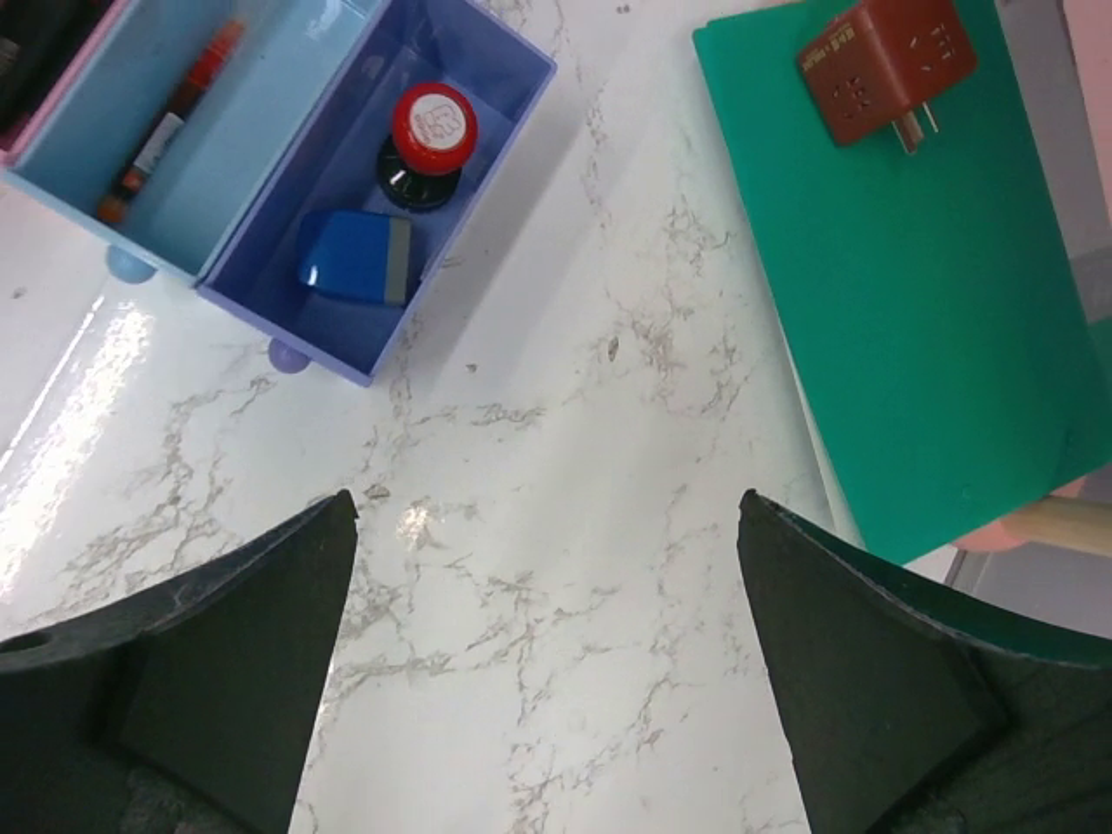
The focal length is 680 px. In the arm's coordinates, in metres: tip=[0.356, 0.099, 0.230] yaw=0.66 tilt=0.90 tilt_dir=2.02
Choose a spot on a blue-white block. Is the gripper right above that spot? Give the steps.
Blue-white block: at (357, 261)
Going straight down, the gripper lands at: (438, 461)
Gap right in the picture ≈ -0.041 m
Gap up in the picture ≈ 0.097 m
Picture right, in the arm's axes = (cos(yaw), sin(yaw)) = (cos(0.66), sin(0.66)) = (0.790, 0.613)
Picture up, in the arm's axes = (-sin(yaw), cos(yaw)) = (-0.613, 0.790)
Move = gap right × picture right + gap up × picture up = -0.041 × (0.790, 0.613) + 0.097 × (-0.613, 0.790) = (-0.092, 0.051) m
Goal = tip + move = (0.356, 0.099) + (-0.092, 0.051) = (0.264, 0.150) m
Length of the move = √((-0.092)² + 0.051²) = 0.105 m
Lined up (within 0.02 m)? 0.105 ≥ 0.02, so no
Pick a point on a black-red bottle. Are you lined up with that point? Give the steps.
Black-red bottle: at (430, 138)
Going straight down, the gripper lands at: (438, 461)
Gap right in the picture ≈ -0.010 m
Gap up in the picture ≈ 0.143 m
Picture right, in the arm's axes = (cos(yaw), sin(yaw)) = (cos(0.66), sin(0.66)) = (0.790, 0.613)
Picture up, in the arm's axes = (-sin(yaw), cos(yaw)) = (-0.613, 0.790)
Move = gap right × picture right + gap up × picture up = -0.010 × (0.790, 0.613) + 0.143 × (-0.613, 0.790) = (-0.096, 0.107) m
Goal = tip + move = (0.356, 0.099) + (-0.096, 0.107) = (0.260, 0.206) m
Length of the move = √((-0.096)² + 0.107²) = 0.144 m
Lined up (within 0.02 m)? 0.144 ≥ 0.02, so no
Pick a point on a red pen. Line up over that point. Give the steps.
Red pen: at (165, 127)
Going straight down, the gripper lands at: (438, 461)
Gap right in the picture ≈ -0.128 m
Gap up in the picture ≈ 0.159 m
Picture right, in the arm's axes = (cos(yaw), sin(yaw)) = (cos(0.66), sin(0.66)) = (0.790, 0.613)
Picture up, in the arm's axes = (-sin(yaw), cos(yaw)) = (-0.613, 0.790)
Move = gap right × picture right + gap up × picture up = -0.128 × (0.790, 0.613) + 0.159 × (-0.613, 0.790) = (-0.199, 0.047) m
Goal = tip + move = (0.356, 0.099) + (-0.199, 0.047) = (0.157, 0.146) m
Length of the move = √((-0.199)² + 0.047²) = 0.204 m
Already lined up (within 0.02 m)? 0.204 ≥ 0.02, so no
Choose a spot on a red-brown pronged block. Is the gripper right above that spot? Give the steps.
Red-brown pronged block: at (885, 66)
Going straight down, the gripper lands at: (438, 461)
Gap right in the picture ≈ 0.207 m
Gap up in the picture ≈ 0.193 m
Picture right, in the arm's axes = (cos(yaw), sin(yaw)) = (cos(0.66), sin(0.66)) = (0.790, 0.613)
Picture up, in the arm's axes = (-sin(yaw), cos(yaw)) = (-0.613, 0.790)
Move = gap right × picture right + gap up × picture up = 0.207 × (0.790, 0.613) + 0.193 × (-0.613, 0.790) = (0.045, 0.279) m
Goal = tip + move = (0.356, 0.099) + (0.045, 0.279) = (0.401, 0.378) m
Length of the move = √(0.045² + 0.279²) = 0.283 m
Lined up (within 0.02 m)? 0.283 ≥ 0.02, so no
